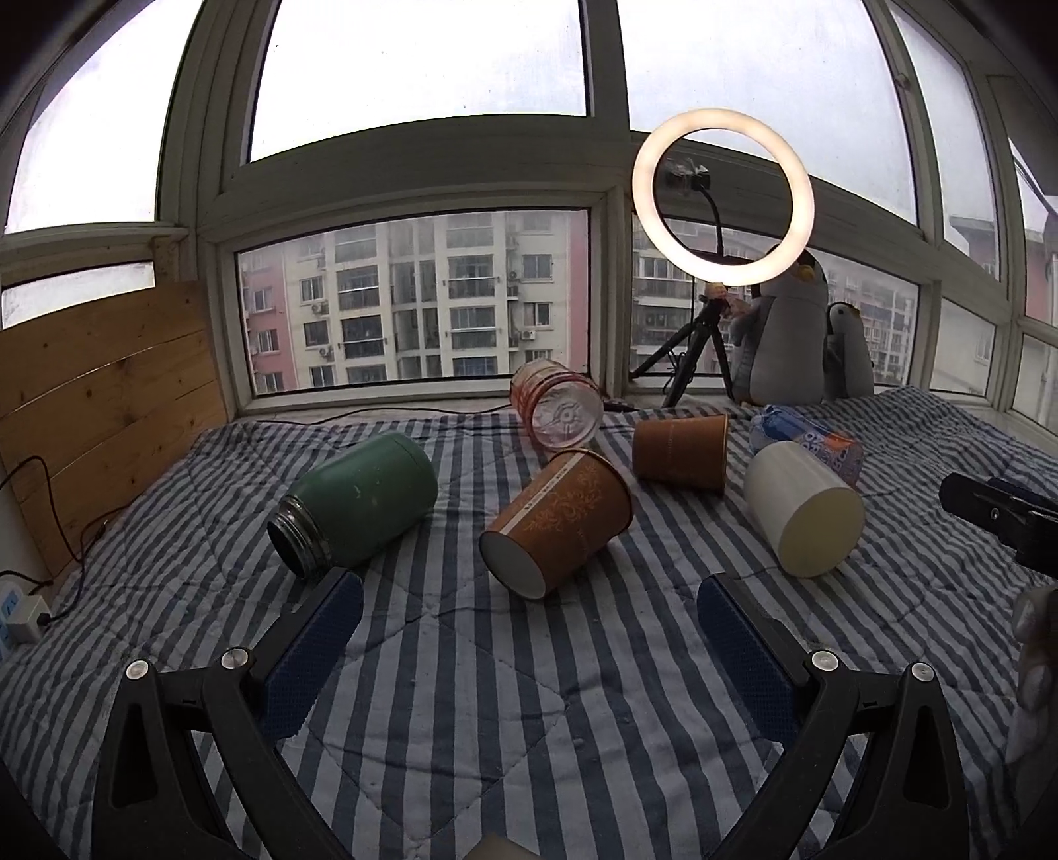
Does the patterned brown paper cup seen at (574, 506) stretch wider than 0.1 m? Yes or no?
no

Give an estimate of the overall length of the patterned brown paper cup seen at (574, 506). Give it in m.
about 0.101 m

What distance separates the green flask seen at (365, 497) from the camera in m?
about 0.254 m

